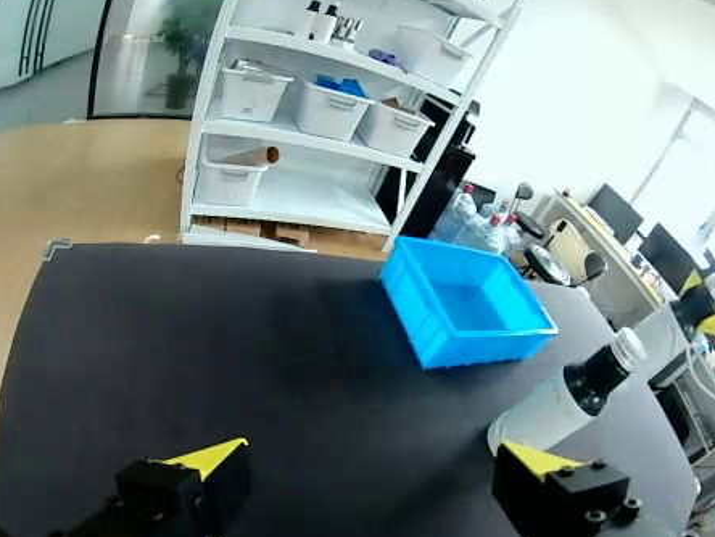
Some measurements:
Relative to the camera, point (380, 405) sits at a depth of 0.32 metres.
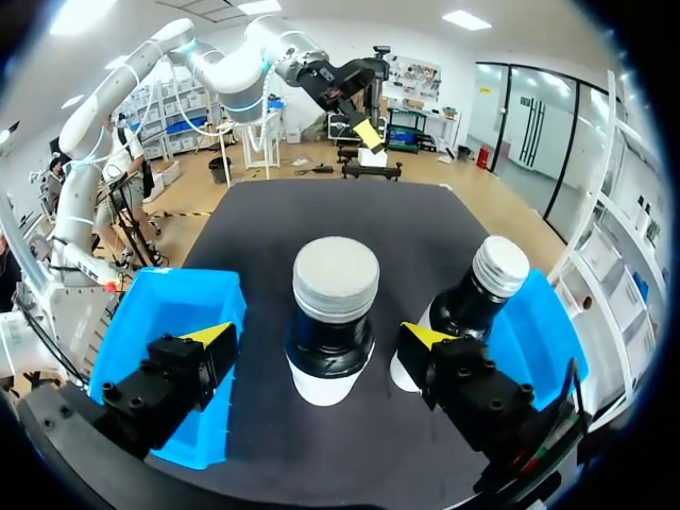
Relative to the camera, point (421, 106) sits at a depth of 3.39 metres.
